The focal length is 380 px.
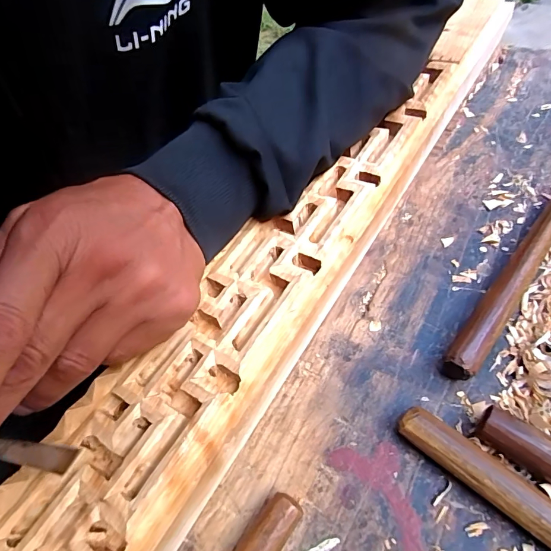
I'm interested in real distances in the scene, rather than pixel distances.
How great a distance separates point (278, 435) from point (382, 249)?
138mm

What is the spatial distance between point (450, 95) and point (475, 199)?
0.100m

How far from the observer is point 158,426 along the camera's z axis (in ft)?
0.611

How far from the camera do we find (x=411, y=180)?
11.56 inches

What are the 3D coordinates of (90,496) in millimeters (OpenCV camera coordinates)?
(-83, 99, 174)

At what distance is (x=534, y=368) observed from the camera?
191 millimetres

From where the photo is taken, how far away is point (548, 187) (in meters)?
0.267

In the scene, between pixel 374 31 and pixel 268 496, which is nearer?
pixel 268 496

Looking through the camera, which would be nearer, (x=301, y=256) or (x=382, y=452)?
(x=382, y=452)

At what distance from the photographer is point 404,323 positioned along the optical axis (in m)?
0.226

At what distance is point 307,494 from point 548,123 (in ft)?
1.099

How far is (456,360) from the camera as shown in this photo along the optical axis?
0.621ft

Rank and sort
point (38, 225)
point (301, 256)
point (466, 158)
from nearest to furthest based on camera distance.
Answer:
point (38, 225), point (301, 256), point (466, 158)

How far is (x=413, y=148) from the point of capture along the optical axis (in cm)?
28.0

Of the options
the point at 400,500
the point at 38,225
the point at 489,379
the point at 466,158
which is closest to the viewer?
the point at 38,225

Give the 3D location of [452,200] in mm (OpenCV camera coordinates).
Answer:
(129, -54, 276)

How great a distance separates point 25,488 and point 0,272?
109mm

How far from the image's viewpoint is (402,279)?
243 millimetres

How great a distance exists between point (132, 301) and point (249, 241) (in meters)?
0.098

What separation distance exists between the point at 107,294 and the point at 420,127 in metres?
0.250

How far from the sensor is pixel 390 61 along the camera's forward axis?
0.835 feet

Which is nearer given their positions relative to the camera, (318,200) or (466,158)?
(318,200)

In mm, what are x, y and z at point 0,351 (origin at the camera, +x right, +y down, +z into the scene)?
(-94, 26, 135)
